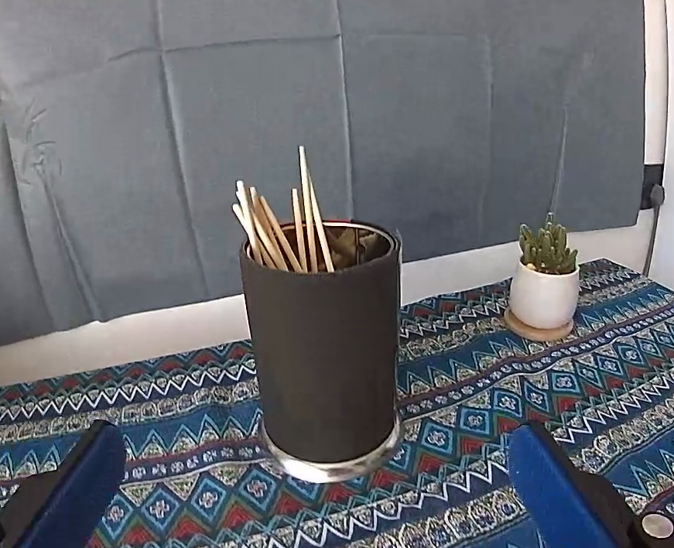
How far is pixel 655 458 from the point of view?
1.013 ft

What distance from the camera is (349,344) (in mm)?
299

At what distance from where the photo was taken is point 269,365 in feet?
1.02

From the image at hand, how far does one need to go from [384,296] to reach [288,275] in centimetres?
6.3

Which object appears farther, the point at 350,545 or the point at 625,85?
the point at 625,85

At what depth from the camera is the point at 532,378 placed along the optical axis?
1.397 ft

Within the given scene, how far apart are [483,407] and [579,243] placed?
1.686 feet

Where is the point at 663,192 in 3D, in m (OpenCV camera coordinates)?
(0.658, -0.168, 0.787)

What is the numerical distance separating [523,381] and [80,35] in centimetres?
58.2

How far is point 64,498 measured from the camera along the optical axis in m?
0.07

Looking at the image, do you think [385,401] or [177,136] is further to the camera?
[177,136]

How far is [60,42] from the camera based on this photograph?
41.7cm

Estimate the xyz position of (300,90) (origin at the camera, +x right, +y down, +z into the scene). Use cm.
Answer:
(-4.1, -21.4, 52.7)

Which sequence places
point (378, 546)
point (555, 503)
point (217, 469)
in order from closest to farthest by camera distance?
point (555, 503), point (378, 546), point (217, 469)

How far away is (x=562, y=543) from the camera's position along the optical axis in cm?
7.7

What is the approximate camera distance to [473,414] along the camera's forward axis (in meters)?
0.39

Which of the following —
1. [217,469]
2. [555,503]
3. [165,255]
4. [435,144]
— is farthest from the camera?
[435,144]

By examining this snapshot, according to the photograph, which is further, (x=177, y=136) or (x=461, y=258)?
(x=461, y=258)

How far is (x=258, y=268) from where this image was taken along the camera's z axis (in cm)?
28.3

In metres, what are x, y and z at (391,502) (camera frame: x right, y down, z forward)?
(0.039, 0.159, 0.306)

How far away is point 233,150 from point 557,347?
0.42m

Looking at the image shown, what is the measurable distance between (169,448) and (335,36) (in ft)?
1.55

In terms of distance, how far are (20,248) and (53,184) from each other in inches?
3.60
